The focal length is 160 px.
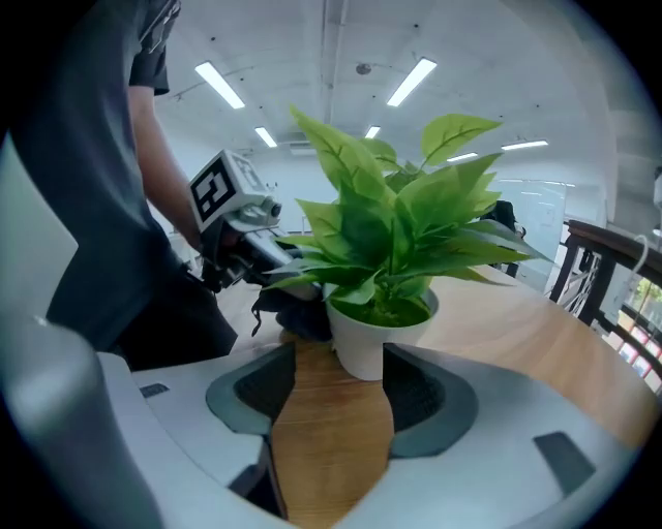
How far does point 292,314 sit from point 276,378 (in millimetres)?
109

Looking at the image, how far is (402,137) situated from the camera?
362.0 centimetres

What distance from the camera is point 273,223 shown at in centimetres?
20.7

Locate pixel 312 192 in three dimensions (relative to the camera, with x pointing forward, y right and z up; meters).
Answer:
(4.732, -0.667, 2.424)

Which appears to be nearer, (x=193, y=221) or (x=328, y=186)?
(x=193, y=221)

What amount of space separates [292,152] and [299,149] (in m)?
0.285

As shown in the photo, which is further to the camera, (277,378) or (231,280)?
(231,280)

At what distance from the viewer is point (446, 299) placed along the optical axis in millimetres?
301

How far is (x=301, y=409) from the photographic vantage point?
0.401ft

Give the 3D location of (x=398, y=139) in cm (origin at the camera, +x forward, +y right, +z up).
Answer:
(370.9, 195.6, 383.7)

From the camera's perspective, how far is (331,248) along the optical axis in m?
0.119

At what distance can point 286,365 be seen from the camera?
0.082 meters

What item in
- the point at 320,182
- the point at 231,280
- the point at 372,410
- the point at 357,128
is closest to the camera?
the point at 372,410

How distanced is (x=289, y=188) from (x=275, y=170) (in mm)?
758

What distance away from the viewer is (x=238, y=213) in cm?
15.1

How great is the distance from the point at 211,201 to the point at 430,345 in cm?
32.9

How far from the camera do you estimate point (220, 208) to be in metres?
0.130

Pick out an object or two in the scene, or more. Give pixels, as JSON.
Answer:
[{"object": "pot", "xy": [364, 340]}]
